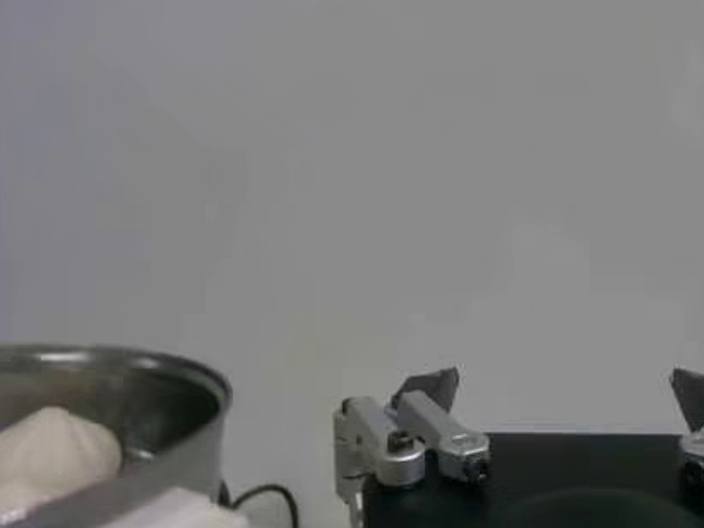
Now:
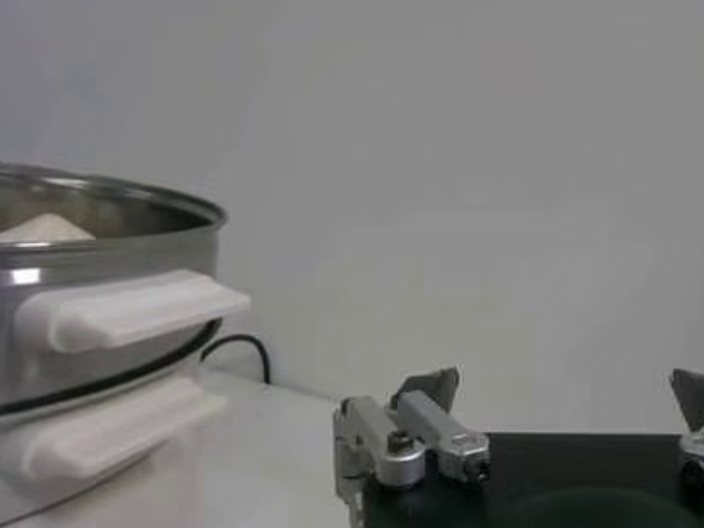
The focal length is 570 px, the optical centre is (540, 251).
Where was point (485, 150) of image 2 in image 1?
[514, 271]
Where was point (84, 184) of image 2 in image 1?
[87, 357]
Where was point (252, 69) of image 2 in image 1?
[270, 202]
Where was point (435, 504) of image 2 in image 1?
on the gripper
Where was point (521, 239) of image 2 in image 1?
[560, 366]
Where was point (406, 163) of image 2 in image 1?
[431, 290]
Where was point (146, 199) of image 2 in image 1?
[154, 370]
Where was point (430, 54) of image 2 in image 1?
[450, 174]
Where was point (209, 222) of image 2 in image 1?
[217, 405]
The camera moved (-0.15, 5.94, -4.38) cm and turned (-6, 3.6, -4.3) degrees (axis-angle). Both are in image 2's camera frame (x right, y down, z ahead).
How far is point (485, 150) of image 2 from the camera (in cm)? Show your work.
In image 1: (514, 271)
Lens distortion: small
Corrected for the turn = (514, 271) rotated by (6, -3.6, 4.3) degrees = (479, 208)
Parallax in y = 208 - 150 = 58 px
Pixels from centre = 208 - 251 = -43 px
Depth = (focal length · move down - pixels from centre · move ahead) / parallax = (570 · 5.94 - (-43) · (-4.38)) / 58 = (3385.8 - 188.34) / 58 = 3197.46 / 58 = 55.1 cm
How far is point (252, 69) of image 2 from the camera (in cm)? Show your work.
In image 1: (270, 202)
Lens distortion: small
Corrected for the turn = (270, 202) rotated by (6, -3.6, 4.3) degrees = (227, 116)
Parallax in y = 116 - 69 = 47 px
Pixels from centre = 116 - 251 = -135 px
Depth = (focal length · move down - pixels from centre · move ahead) / parallax = (570 · 5.94 - (-135) · (-4.38)) / 47 = (3385.8 - 591.3) / 47 = 2794.5 / 47 = 59.5 cm
